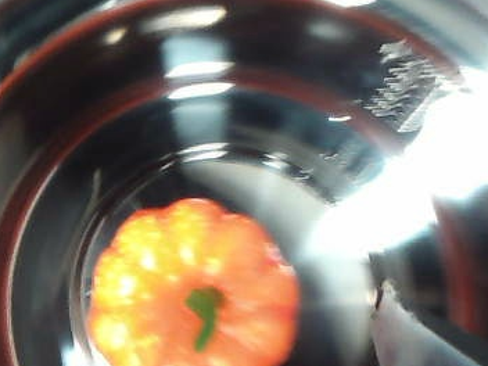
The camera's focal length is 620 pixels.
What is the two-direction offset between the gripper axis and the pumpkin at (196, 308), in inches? right by 0.5 in, down by 1.5 in
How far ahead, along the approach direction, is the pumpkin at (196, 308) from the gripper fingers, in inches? approximately 2.3 in
